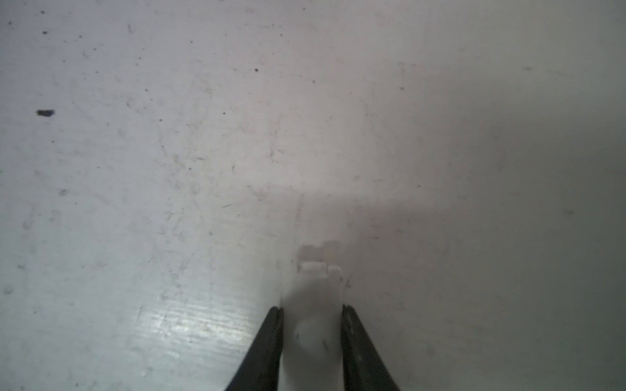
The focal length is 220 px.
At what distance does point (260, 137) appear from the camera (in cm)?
10.1

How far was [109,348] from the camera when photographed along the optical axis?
98 mm

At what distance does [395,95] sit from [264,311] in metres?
0.109

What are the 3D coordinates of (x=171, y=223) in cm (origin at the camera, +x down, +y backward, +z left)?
(1.3, -10.0, 6.4)

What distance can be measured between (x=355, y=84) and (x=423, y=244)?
74mm

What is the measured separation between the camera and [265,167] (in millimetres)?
100

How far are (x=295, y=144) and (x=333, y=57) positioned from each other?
42mm

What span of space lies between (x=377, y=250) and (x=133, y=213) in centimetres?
11.2

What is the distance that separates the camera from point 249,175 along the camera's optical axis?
0.328 ft

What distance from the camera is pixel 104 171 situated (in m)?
0.101

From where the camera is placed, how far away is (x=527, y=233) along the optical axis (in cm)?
9.7

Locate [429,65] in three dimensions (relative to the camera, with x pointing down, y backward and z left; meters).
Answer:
(-0.055, -0.101, -0.054)

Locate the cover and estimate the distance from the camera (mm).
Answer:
(313, 338), 96 mm

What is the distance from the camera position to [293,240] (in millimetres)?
99

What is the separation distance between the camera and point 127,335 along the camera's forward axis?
9.8cm
